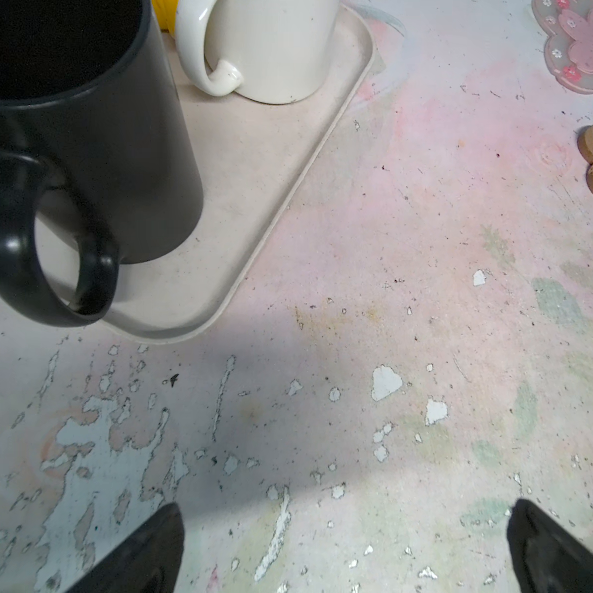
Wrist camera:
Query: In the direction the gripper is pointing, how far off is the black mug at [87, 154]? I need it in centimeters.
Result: Roughly 5.9 cm.
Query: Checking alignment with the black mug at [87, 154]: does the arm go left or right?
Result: The answer is left.
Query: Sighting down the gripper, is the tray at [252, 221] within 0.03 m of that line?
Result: No
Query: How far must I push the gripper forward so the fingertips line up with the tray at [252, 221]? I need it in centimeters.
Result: Approximately 14.3 cm.
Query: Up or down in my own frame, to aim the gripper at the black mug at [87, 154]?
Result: Move up.
